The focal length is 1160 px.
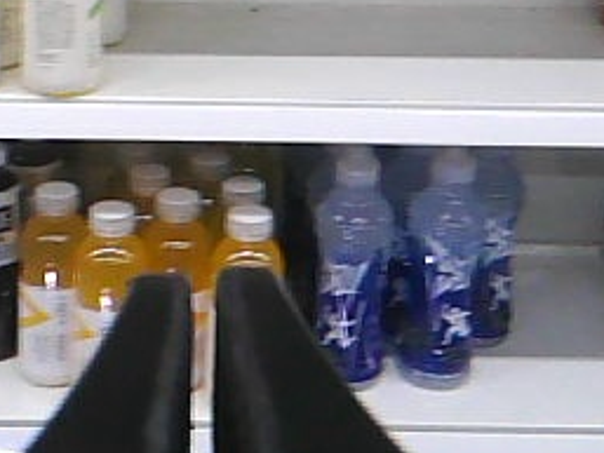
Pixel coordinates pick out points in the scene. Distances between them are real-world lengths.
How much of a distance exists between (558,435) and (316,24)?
0.44 meters

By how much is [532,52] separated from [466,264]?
0.21m

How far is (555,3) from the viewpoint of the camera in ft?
4.11

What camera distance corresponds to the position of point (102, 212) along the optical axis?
3.313 ft

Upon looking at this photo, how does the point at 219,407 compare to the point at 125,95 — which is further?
the point at 125,95

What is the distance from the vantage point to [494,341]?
3.946ft

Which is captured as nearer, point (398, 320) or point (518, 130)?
point (518, 130)

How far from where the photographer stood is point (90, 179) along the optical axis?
1.14m

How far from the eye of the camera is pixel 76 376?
1.07 m

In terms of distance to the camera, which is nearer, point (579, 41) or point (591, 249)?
point (579, 41)

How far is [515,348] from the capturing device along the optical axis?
1.21 meters

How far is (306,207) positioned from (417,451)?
25.3 cm

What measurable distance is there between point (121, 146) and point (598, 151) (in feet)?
1.75

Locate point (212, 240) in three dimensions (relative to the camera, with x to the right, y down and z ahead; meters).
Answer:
(-0.082, 0.013, 1.064)

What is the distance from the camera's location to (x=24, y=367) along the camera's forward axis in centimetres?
108.6

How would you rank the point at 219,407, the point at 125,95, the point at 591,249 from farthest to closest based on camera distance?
1. the point at 591,249
2. the point at 125,95
3. the point at 219,407

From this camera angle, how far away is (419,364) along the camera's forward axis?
113.0 centimetres

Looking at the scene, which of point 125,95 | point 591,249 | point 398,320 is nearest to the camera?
point 125,95

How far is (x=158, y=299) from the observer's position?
0.364 ft

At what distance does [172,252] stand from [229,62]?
180mm

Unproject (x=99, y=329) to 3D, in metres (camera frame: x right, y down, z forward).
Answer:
(-0.176, 0.090, 1.021)

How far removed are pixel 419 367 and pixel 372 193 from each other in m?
0.17

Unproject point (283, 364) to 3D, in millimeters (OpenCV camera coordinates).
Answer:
(-2, 11, 99)
